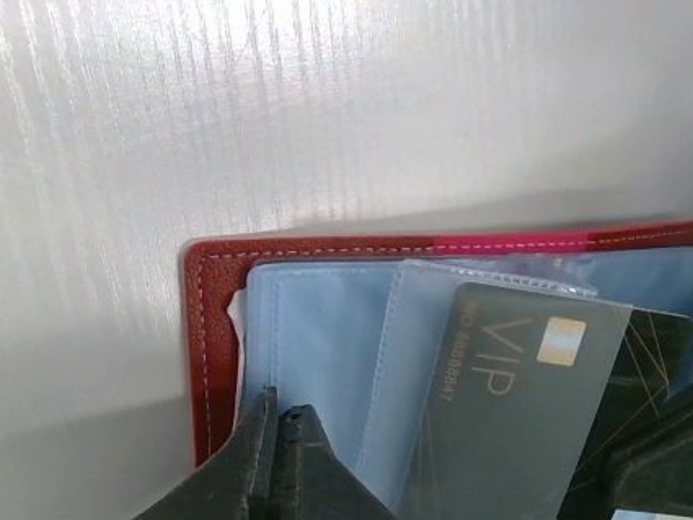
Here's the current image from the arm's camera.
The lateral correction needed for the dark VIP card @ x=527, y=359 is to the right.
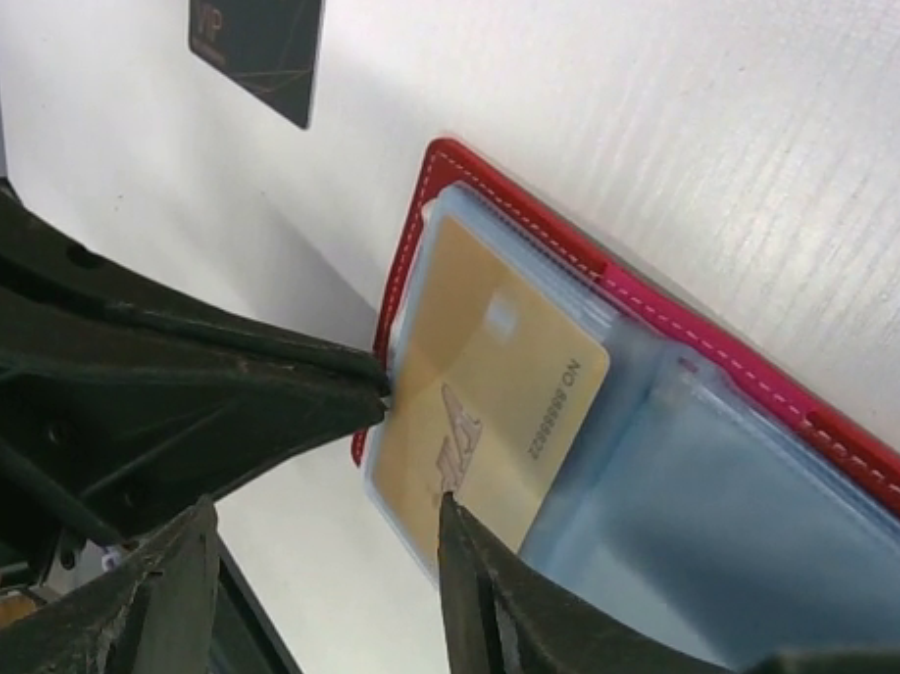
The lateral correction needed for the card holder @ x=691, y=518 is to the right.
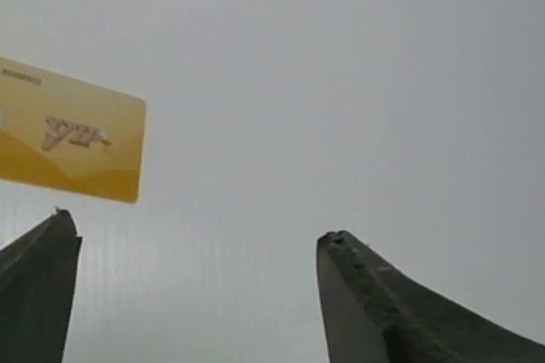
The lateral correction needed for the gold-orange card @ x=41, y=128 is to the left.
